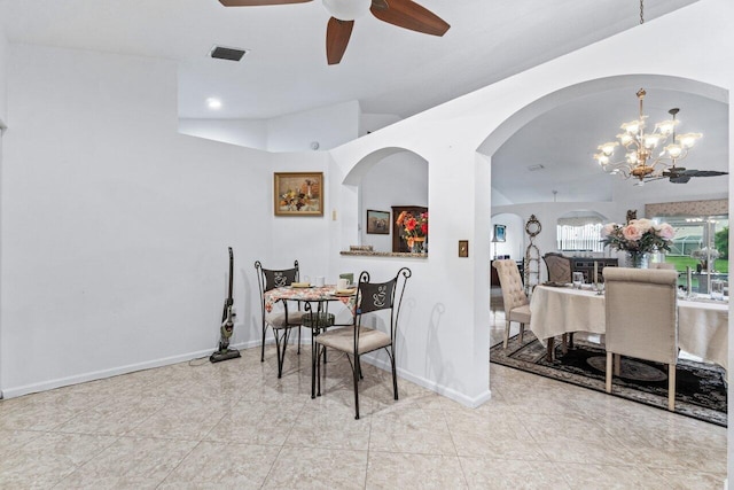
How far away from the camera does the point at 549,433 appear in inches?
79.4

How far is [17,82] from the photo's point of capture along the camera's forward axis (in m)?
2.56

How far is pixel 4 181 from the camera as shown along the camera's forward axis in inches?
98.2

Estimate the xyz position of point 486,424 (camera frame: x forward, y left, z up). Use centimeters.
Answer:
(213, -78, -116)

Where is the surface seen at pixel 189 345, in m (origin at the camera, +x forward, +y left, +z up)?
(3.28, 1.77, -1.01)

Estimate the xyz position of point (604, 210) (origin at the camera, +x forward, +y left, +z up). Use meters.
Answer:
(7.40, -5.36, 0.77)

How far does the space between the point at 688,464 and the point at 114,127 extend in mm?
4640

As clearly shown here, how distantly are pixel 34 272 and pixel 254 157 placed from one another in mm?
2107

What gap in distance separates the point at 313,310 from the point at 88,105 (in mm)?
2691

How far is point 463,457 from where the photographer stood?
5.89 feet

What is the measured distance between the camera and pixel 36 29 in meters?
2.46

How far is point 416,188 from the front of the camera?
6078mm

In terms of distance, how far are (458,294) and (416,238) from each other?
65cm

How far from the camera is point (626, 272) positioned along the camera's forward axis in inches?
94.6

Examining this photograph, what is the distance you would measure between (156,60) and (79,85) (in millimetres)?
676

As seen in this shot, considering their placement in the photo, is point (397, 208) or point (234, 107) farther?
point (397, 208)

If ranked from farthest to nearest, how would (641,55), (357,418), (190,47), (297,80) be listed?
(297,80)
(190,47)
(357,418)
(641,55)

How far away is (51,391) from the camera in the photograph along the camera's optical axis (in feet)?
8.49

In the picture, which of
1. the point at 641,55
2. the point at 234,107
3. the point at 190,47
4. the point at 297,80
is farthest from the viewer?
the point at 234,107

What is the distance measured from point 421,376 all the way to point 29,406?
2887mm

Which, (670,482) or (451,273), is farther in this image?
(451,273)

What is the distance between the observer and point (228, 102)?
4.28 m

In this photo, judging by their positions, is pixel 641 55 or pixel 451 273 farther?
pixel 451 273
